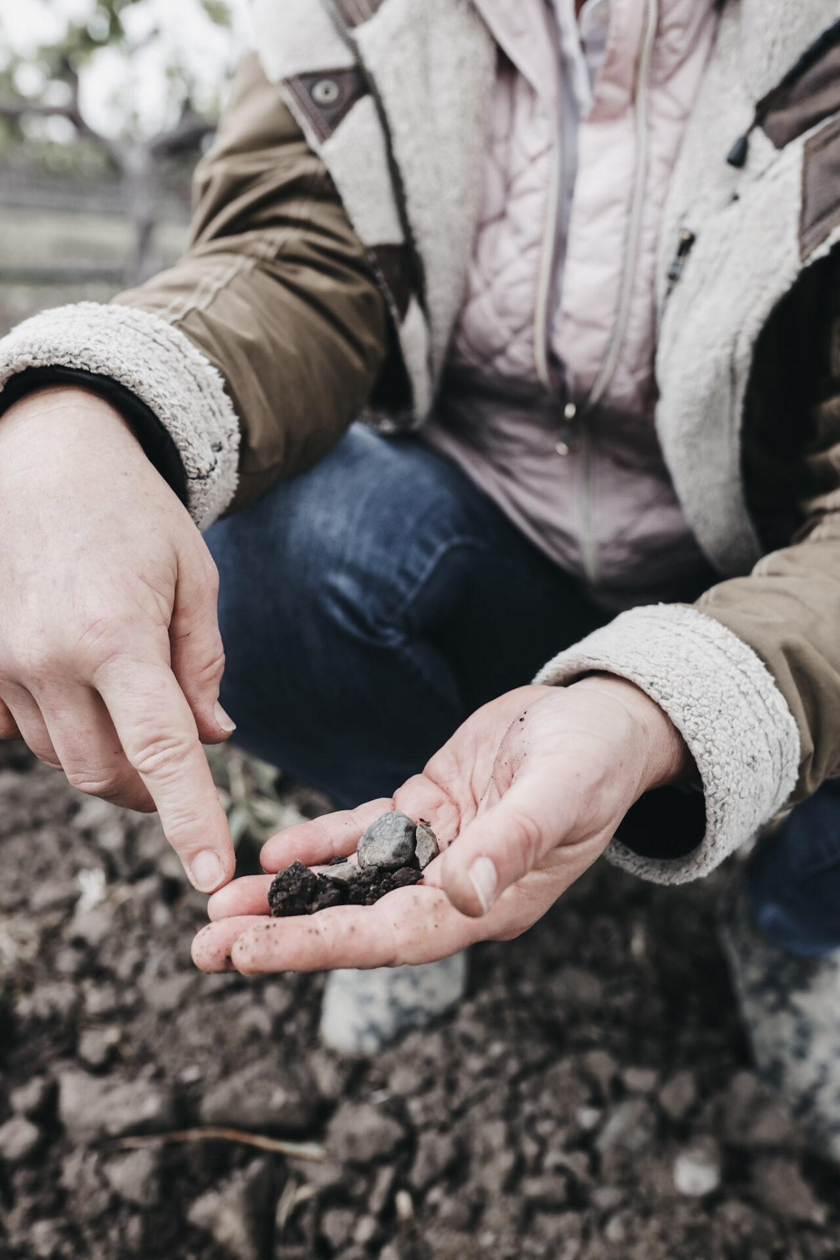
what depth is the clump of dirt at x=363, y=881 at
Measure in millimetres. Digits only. 499
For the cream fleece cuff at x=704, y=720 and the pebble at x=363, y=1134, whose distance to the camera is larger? pebble
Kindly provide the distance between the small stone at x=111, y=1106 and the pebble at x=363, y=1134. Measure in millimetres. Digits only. 149
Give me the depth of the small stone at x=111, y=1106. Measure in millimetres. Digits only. 650
